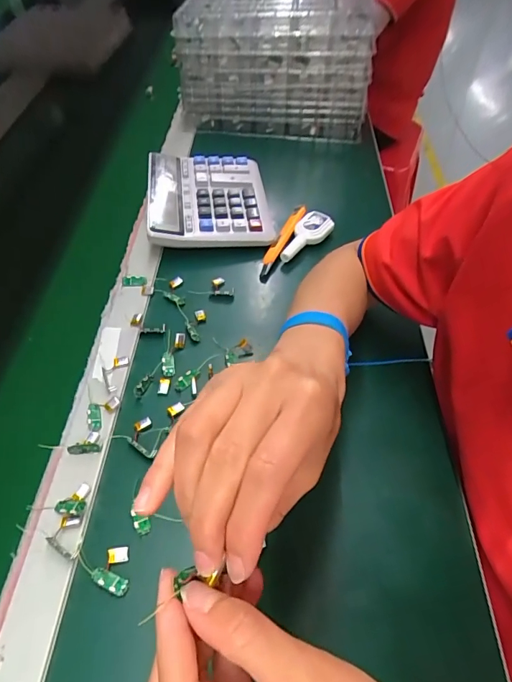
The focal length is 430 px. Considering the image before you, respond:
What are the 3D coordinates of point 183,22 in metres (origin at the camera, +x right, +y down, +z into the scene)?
(-0.106, -0.462, 0.630)

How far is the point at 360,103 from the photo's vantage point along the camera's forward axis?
2.173ft

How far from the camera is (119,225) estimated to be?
1.185m

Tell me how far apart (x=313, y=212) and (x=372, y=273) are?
18.9 cm

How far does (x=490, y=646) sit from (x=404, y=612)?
5.5cm

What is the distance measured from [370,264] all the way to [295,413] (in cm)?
24.0

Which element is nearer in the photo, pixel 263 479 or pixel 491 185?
pixel 263 479

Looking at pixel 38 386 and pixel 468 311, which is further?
pixel 38 386

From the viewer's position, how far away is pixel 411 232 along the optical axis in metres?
0.349

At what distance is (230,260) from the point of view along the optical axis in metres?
0.540

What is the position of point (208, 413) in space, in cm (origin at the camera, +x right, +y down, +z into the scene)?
(-2.1, 3.2, 18.9)

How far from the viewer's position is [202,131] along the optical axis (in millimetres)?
723

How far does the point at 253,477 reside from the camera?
0.568ft

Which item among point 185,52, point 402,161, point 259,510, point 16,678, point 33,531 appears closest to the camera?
point 259,510

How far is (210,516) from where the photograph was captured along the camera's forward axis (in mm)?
175

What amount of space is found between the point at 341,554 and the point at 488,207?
0.269 m

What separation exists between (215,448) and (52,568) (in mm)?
227

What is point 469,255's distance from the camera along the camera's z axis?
0.303 meters

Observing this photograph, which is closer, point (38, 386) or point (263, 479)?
point (263, 479)

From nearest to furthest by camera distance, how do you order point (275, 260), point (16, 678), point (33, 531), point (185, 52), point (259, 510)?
point (259, 510) < point (16, 678) < point (33, 531) < point (275, 260) < point (185, 52)

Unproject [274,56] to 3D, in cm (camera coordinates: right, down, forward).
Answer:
(2.6, -41.5, 63.7)

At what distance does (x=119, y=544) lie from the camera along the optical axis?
32.7 centimetres

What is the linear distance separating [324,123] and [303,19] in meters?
0.138
